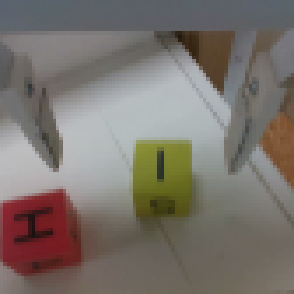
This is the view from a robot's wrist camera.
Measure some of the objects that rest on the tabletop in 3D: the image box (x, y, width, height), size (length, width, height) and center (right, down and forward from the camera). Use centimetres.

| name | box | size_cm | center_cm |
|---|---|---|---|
| yellow letter block | [133, 140, 59, 77] | [3.6, 3.2, 3.7] | [1.0, 2.1, 22.2] |

